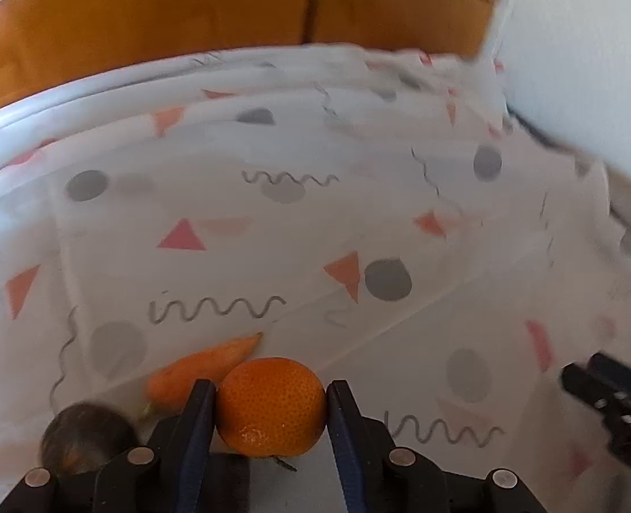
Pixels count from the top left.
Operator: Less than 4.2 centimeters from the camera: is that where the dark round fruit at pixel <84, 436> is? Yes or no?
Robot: no
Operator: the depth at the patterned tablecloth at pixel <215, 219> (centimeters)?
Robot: 20.4 centimeters
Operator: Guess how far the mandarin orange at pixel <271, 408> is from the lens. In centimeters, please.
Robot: 9.9 centimeters
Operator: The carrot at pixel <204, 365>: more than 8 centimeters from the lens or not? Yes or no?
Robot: yes
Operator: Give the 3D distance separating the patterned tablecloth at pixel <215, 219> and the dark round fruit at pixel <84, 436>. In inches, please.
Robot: 5.6 inches
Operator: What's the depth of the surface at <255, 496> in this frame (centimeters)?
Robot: 11.5 centimeters
